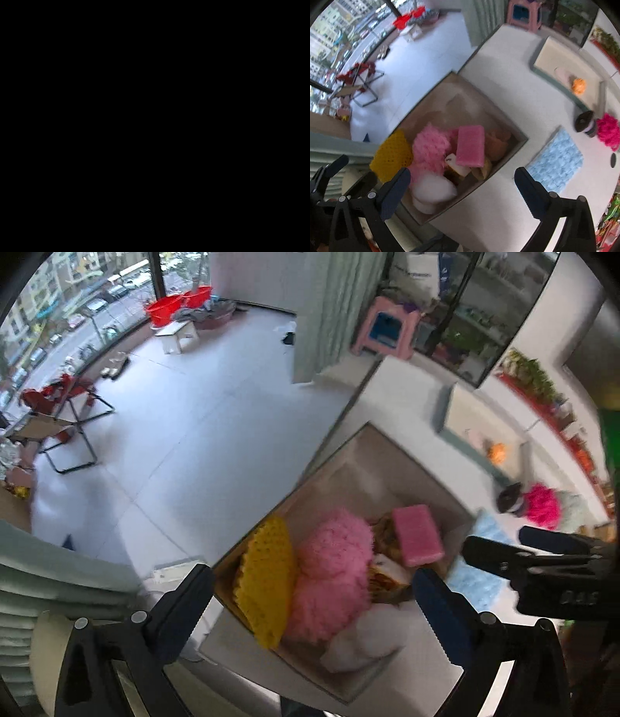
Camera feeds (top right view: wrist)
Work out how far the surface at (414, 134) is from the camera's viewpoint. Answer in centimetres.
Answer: 32.4 centimetres
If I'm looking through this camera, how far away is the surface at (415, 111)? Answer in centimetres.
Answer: 25.7 centimetres
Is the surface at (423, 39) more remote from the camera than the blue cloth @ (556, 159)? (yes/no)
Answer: Yes
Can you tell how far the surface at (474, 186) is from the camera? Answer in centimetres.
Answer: 20.1 centimetres
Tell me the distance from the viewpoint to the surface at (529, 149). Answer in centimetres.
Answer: 26.9 centimetres
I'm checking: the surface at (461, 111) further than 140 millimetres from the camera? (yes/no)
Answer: Yes
